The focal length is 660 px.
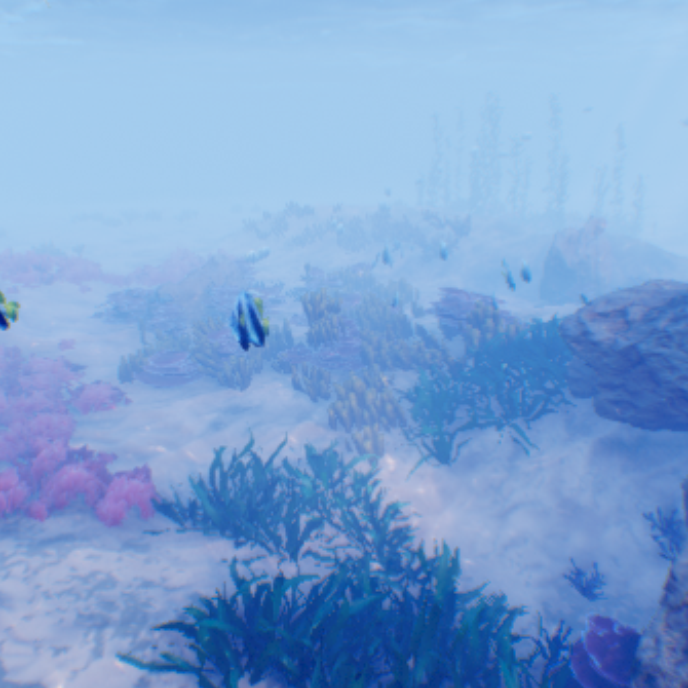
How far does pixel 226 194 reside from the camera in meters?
70.7

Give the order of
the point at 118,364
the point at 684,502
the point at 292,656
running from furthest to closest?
the point at 118,364 → the point at 684,502 → the point at 292,656

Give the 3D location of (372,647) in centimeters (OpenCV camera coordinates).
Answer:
(27, 318, 685)

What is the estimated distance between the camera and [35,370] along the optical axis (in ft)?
52.2

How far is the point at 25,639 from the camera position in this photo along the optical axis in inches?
276

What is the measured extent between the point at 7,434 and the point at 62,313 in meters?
9.82

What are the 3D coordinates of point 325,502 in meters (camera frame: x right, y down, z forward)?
(-0.36, 2.69, 11.08)

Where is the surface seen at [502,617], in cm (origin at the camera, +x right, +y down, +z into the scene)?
(184, 325, 792)

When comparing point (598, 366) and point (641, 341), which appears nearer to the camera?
point (641, 341)

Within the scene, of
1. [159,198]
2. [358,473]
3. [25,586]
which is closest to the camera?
[25,586]

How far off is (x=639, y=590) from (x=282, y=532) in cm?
513

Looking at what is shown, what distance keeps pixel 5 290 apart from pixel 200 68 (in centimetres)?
5391

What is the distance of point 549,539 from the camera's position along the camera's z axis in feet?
33.4

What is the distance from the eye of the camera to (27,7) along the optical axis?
3452 cm

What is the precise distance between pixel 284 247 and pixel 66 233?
53.7 ft

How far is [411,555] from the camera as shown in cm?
997

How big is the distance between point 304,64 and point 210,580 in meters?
67.4

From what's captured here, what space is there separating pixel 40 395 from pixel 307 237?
2032cm

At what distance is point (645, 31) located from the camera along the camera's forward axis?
5328cm

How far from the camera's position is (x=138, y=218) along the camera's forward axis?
4783cm

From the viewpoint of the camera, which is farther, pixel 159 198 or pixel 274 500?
pixel 159 198

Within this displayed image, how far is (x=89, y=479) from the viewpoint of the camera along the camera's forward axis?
10342 millimetres

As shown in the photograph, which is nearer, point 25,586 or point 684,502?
point 25,586
